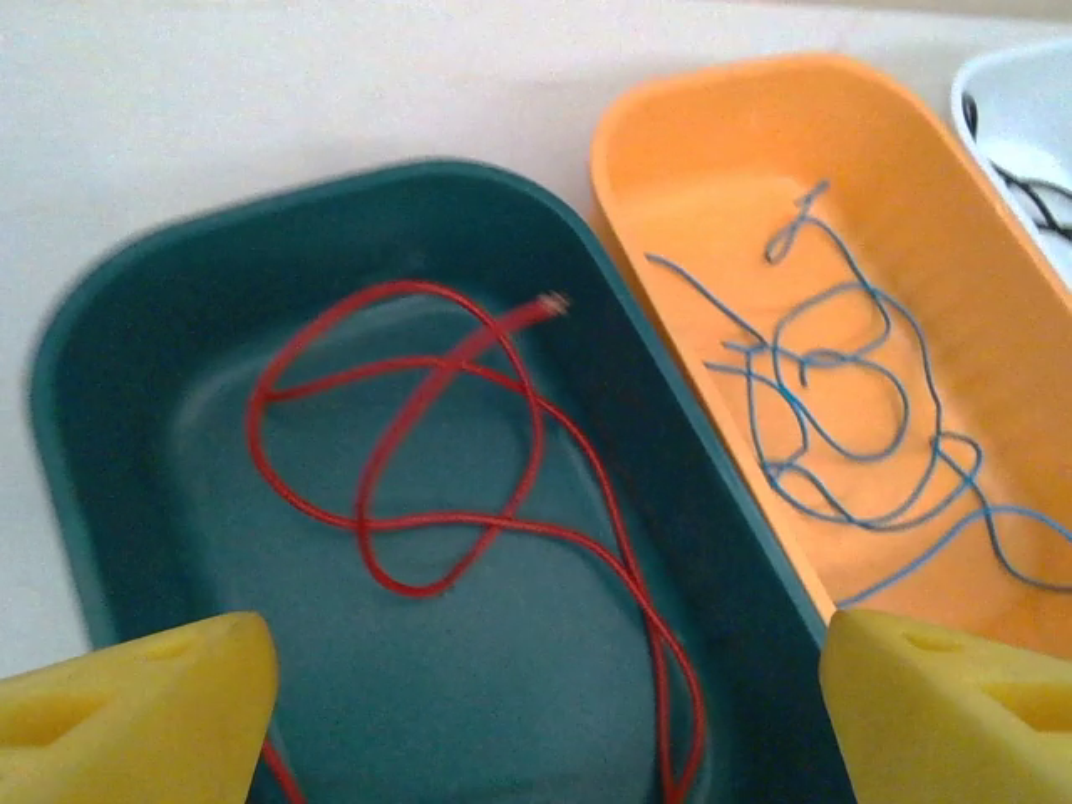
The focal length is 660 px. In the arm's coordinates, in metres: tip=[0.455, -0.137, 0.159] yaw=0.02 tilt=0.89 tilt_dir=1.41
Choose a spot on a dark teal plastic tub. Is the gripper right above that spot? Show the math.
Dark teal plastic tub: pixel (505, 687)
Spot straight below the gripper: (455, 675)
Offset right in the picture ≈ 0.017 m
Offset up in the picture ≈ -0.003 m
Picture right, in the arm's axes = (cos(yaw), sin(yaw)) = (cos(0.02), sin(0.02)) = (1.000, 0.020)
Picture up, in the arm's axes = (-sin(yaw), cos(yaw)) = (-0.020, 1.000)
Move = offset right × picture right + offset up × picture up = 0.017 × (1.000, 0.020) + (-0.003) × (-0.020, 1.000) = (0.017, -0.003) m
Goal = tip + move = (0.455, -0.137) + (0.017, -0.003) = (0.472, -0.140) m
Length of the move = √(0.017² + (-0.003)²) = 0.017 m
Lined up (within 0.02 m)? 0.017 < 0.02, so yes
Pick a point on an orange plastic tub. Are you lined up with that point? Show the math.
Orange plastic tub: pixel (706, 158)
Spot straight below the gripper: (455, 675)
Offset right in the picture ≈ 0.099 m
Offset up in the picture ≈ 0.212 m
Picture right, in the arm's axes = (cos(yaw), sin(yaw)) = (cos(0.02), sin(0.02)) = (1.000, 0.020)
Picture up, in the arm's axes = (-sin(yaw), cos(yaw)) = (-0.020, 1.000)
Move = offset right × picture right + offset up × picture up = 0.099 × (1.000, 0.020) + 0.212 × (-0.020, 1.000) = (0.095, 0.214) m
Goal = tip + move = (0.455, -0.137) + (0.095, 0.214) = (0.550, 0.077) m
Length of the move = √(0.095² + 0.214²) = 0.234 m
Lined up (within 0.02 m)? 0.234 ≥ 0.02, so no
